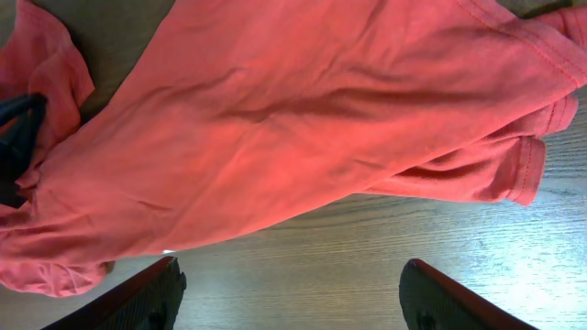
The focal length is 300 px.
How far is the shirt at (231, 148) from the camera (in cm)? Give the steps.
Actual span ≈ 47.5 cm
Opposite edges: (35, 148), (545, 148)
Apparent span = 545 − 35 = 510 px
Distance from the camera = focal length × actual span ÷ apparent span = 300 × 47.5 ÷ 510 = 27.9 cm
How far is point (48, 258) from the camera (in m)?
0.348
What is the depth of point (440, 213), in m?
0.250
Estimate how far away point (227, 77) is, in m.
0.264
